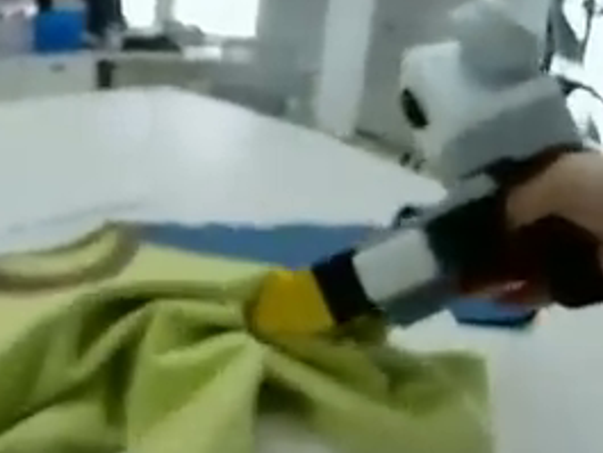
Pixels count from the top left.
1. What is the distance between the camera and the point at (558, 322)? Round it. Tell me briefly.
39 cm.
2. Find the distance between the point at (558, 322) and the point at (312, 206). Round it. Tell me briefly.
Around 26 cm, point to point.
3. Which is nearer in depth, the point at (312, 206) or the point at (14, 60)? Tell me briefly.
The point at (312, 206), by the look of it.
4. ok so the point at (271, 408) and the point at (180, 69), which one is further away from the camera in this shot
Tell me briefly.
The point at (180, 69), I'd say.
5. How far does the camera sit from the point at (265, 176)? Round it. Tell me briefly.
Depth: 55 cm.
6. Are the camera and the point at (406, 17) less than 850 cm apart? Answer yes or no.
yes
